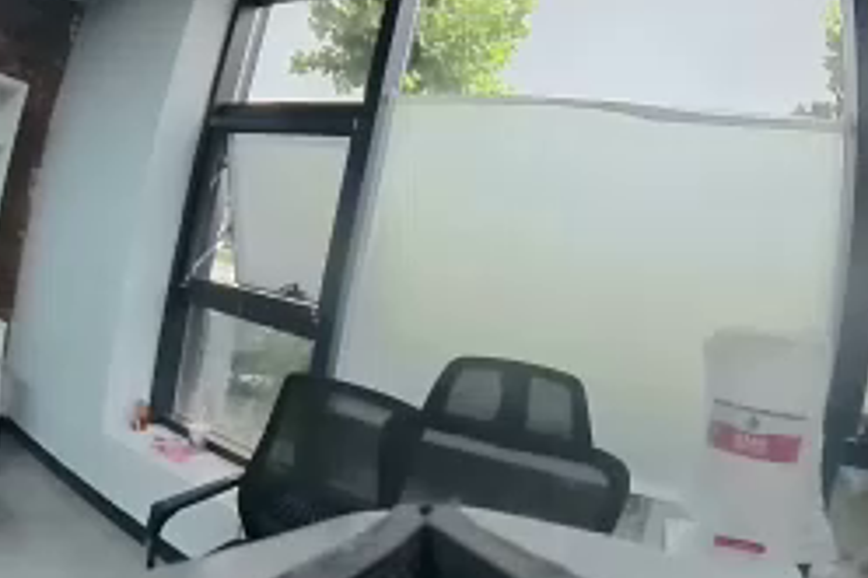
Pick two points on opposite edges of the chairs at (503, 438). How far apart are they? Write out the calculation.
Real size ~ 44.7 cm
Endpoints: (397, 424), (609, 453)
Size in the image = sqrt((609 - 397)**2 + (453 - 424)**2) = 214 px
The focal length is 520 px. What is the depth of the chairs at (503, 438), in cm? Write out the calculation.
Distance = focal length * real size / size in the image = 520 * 44.7 / 214 = 108.6 cm
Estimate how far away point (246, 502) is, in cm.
138.2
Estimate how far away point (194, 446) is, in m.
2.105
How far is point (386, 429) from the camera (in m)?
1.098
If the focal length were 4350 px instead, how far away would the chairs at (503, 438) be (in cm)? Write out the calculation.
Distance = focal length * real size / size in the image = 4350 * 44.7 / 214 = 908.6 cm
